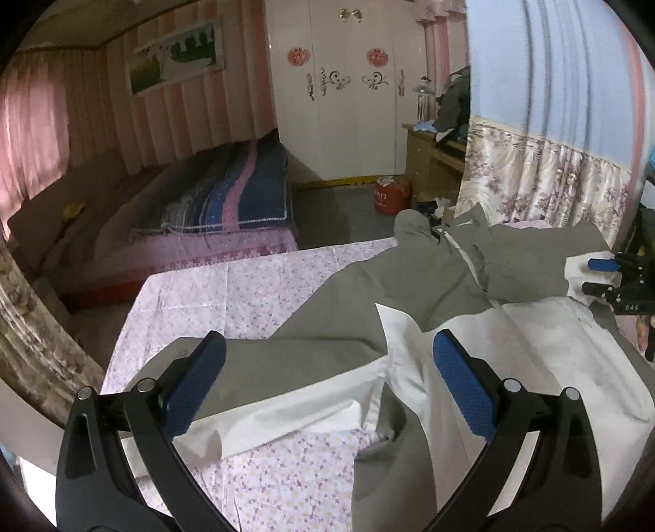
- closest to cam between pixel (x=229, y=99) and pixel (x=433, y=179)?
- Pixel (x=433, y=179).
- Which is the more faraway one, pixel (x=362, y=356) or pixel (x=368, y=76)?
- Pixel (x=368, y=76).
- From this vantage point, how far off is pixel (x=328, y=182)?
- About 2.55 m.
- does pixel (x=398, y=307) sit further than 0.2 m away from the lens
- Yes.
